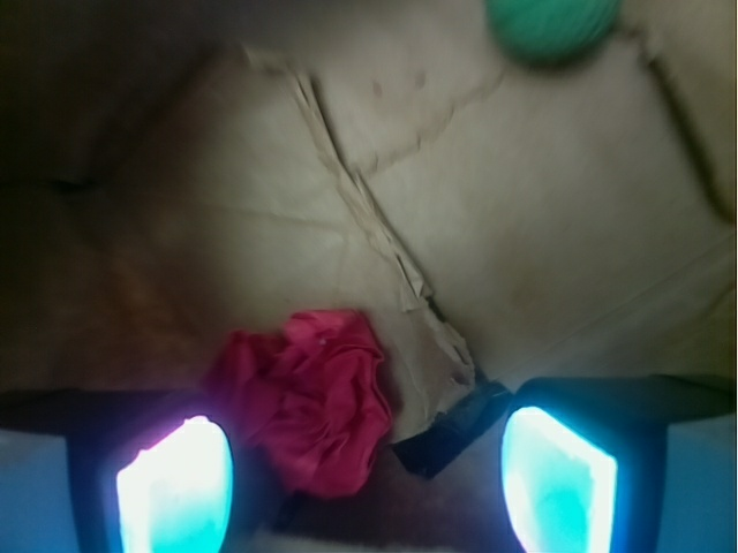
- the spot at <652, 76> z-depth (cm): 11.4
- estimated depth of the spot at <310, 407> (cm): 12.5
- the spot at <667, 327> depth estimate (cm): 12.8
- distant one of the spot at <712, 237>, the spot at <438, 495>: spot at <438, 495>
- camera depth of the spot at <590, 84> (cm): 11.9
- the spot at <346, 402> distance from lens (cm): 12.6
